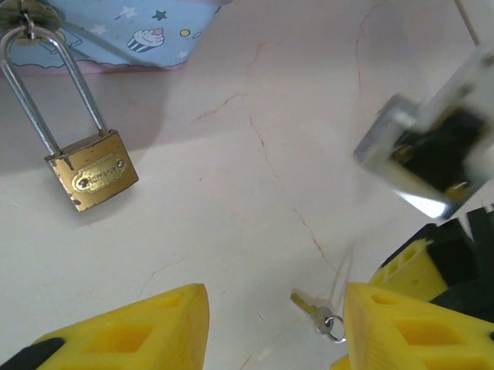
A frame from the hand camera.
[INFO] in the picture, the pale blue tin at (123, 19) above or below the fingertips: above
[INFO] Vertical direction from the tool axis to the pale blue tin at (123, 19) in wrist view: up
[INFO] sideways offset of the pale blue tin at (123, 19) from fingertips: left: 6.5 centimeters
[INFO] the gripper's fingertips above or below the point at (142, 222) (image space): below
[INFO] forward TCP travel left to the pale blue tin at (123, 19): 8.8 centimeters
